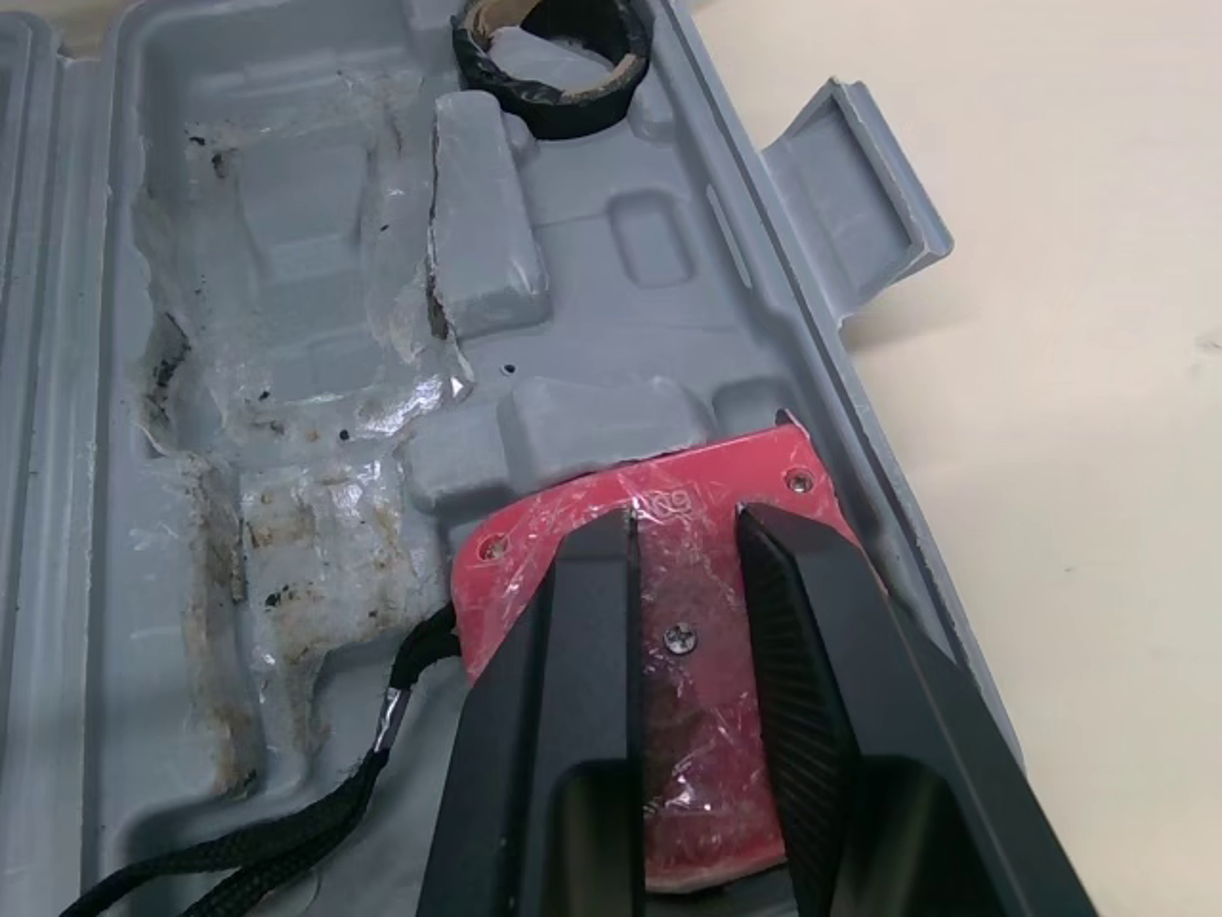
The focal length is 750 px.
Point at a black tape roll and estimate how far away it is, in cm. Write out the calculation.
Pixel: (608, 39)
Edge pixels: (461, 69), (646, 69)
Size in pixels = 646 - 461 = 185 px
Physical size ≈ 4.0 cm
Depth = focal length · physical size / size in pixels = 750 · 4.0 / 185 = 16.2 cm
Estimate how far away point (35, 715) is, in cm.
10.6
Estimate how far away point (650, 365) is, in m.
0.134
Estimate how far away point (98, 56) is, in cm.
15.9
